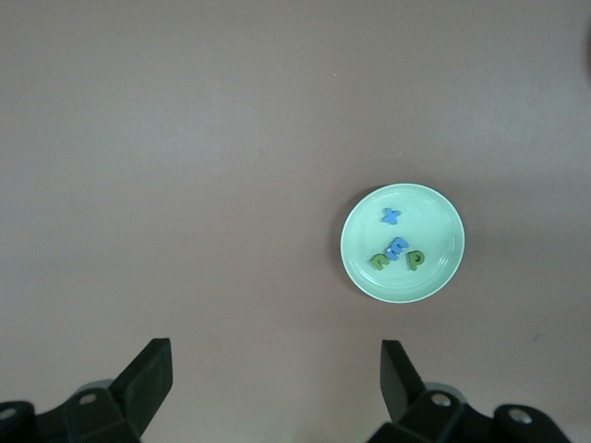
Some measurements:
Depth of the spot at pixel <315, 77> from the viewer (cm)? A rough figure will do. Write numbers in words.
fifty-six centimetres

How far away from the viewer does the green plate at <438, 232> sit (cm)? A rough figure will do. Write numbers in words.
fifty-nine centimetres

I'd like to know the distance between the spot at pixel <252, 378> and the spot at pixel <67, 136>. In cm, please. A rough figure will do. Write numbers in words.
fifty-three centimetres

